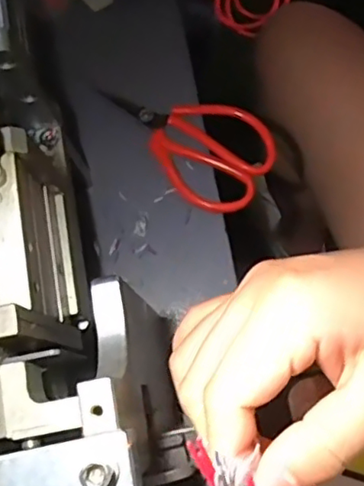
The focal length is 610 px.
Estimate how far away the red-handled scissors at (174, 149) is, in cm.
42.9
